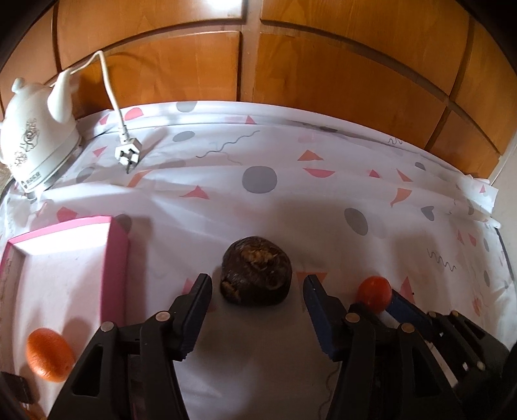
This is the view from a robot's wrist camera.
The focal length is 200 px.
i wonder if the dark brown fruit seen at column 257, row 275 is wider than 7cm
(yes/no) No.
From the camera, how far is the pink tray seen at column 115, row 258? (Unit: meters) 0.104
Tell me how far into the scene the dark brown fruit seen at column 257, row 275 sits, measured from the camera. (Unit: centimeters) 11.2
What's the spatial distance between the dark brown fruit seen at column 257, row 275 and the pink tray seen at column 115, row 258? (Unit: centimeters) 9.3
